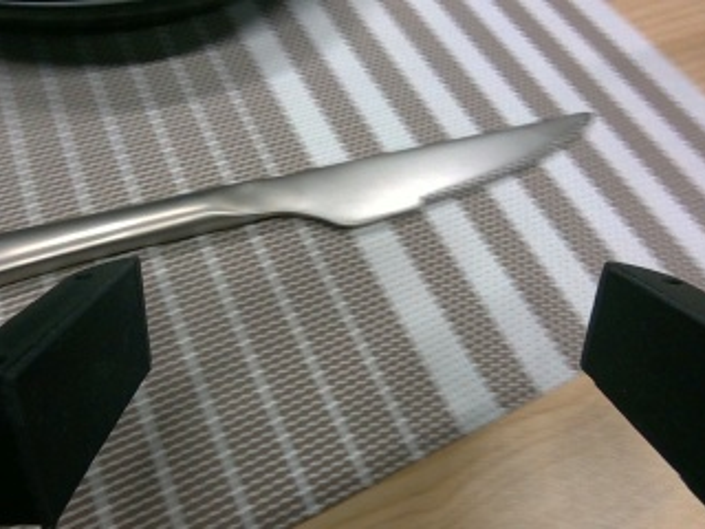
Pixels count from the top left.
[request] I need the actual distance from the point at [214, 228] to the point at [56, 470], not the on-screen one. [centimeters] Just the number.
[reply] 7.3
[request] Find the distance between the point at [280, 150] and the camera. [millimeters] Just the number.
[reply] 143
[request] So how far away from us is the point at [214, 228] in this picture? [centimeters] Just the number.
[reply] 12.5
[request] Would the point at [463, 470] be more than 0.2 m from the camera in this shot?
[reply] No.
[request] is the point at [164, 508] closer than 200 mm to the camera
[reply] Yes.
